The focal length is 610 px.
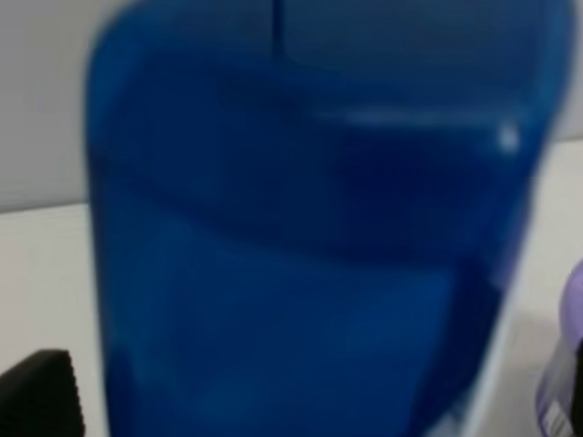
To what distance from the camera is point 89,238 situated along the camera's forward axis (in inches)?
10.29

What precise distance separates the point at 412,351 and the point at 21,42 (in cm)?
18.7

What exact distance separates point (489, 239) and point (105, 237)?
0.535ft

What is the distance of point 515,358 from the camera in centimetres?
22.4

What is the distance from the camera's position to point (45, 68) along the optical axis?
244mm

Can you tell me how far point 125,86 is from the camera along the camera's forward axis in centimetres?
25.4

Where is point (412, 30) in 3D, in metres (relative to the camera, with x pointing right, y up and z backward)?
(0.055, 0.086, -0.283)

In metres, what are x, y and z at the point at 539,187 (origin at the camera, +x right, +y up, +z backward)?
(0.123, 0.015, -0.308)

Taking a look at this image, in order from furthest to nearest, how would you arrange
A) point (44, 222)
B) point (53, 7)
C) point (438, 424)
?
point (44, 222), point (53, 7), point (438, 424)

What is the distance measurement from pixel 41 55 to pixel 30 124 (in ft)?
0.10

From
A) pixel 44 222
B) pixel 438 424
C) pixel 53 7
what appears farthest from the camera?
pixel 44 222

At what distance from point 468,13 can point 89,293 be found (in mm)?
207

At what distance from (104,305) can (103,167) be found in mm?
65

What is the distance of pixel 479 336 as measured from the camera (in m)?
0.23

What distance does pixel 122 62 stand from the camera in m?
0.25

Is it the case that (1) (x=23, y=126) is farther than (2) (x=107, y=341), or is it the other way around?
(1) (x=23, y=126)

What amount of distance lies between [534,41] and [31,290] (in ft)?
0.82

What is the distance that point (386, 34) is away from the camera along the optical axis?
0.28 meters

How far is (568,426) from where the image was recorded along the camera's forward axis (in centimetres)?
17.9

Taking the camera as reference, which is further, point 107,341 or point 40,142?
point 40,142

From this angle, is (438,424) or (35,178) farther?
(35,178)

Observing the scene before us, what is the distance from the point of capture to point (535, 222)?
0.939 feet

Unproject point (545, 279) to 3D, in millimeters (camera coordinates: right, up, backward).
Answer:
(105, -25, -257)
